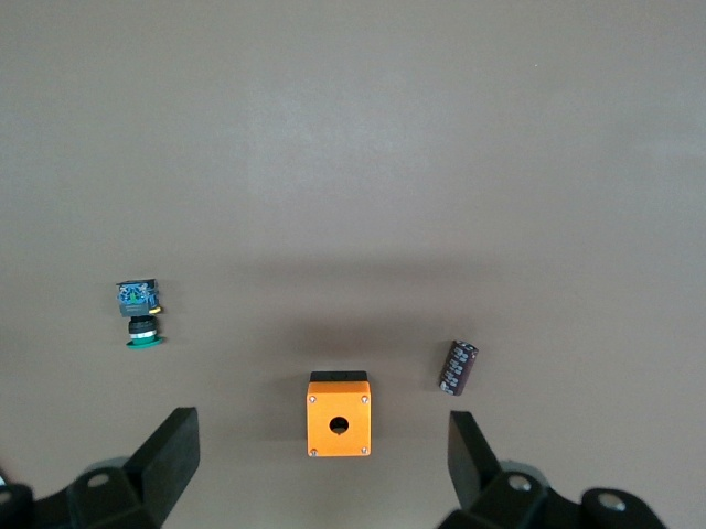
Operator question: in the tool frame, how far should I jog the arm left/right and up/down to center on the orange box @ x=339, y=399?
0.5 cm to the left; 12.7 cm down.
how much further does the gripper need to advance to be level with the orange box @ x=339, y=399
About 30.4 cm.
